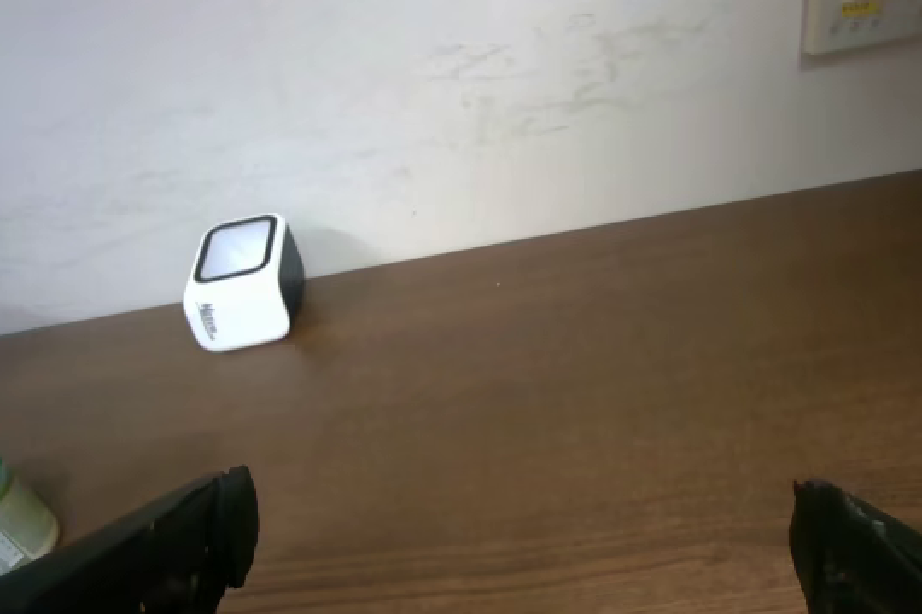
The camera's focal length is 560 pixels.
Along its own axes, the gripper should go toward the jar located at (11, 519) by 28.3 centimetres to the left and 16.8 centimetres down.
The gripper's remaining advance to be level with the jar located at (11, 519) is 15.8 centimetres.
